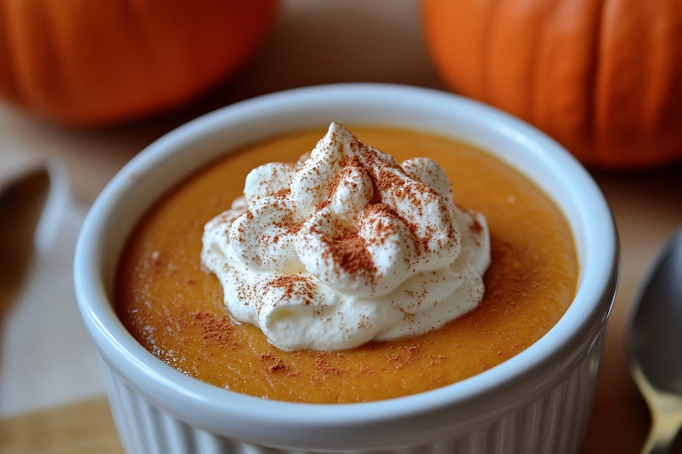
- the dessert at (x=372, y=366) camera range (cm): 19
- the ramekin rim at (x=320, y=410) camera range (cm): 17
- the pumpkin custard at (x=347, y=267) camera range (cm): 19
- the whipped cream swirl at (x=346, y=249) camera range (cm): 19
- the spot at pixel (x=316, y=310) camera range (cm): 19
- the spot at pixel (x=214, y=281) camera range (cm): 21
